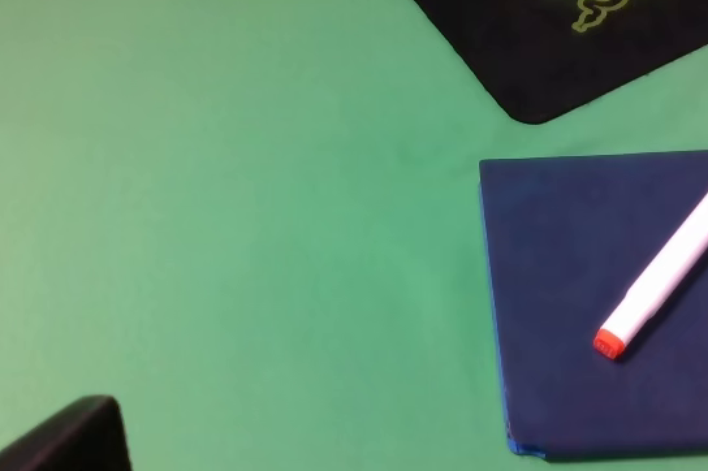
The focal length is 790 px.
Question: The notebook cover at (706, 379), left or right of the fingertips, and how much, in meters? Use signs: + is right.
Answer: 0.127

Question: Robot, how far forward along the gripper's axis is the notebook cover at (706, 379) from your fingertips, in meters?
Answer: 0.207

